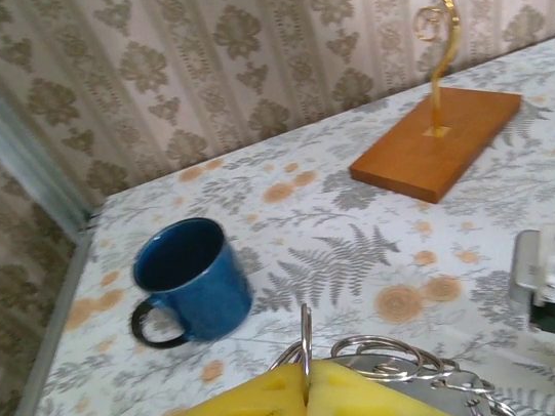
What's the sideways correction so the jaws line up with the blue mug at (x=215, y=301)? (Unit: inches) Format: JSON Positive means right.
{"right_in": -3.0}
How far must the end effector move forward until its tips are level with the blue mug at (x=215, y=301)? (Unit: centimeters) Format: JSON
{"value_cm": 21.7}
